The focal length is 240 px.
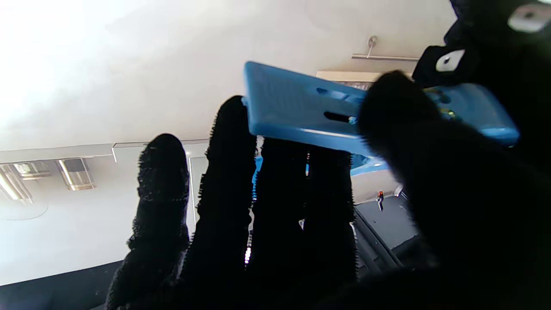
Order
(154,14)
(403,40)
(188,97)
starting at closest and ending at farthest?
(154,14) → (188,97) → (403,40)

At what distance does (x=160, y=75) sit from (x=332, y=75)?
46.3cm

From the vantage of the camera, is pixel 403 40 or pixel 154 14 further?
pixel 403 40

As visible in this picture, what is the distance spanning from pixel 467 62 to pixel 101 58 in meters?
0.594

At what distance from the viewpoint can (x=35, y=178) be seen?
0.563 m

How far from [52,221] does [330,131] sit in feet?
2.851

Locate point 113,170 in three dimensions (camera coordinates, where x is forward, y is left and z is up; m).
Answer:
(0.625, 0.409, -0.044)

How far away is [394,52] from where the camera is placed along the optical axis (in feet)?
2.352

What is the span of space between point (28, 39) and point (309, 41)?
58.9cm

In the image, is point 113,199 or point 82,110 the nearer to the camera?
point 82,110

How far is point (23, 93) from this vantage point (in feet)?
1.534

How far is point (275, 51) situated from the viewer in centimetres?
59.8

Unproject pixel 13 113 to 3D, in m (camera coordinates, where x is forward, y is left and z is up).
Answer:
(0.479, 0.528, 0.084)

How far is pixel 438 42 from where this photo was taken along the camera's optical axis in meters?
0.751

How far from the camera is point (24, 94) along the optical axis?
46.9cm

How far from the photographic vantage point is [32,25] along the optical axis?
420 millimetres

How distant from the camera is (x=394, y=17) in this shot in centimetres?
65.3

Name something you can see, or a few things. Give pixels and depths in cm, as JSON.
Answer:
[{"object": "clip", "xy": [301, 111], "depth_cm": 9.3}]
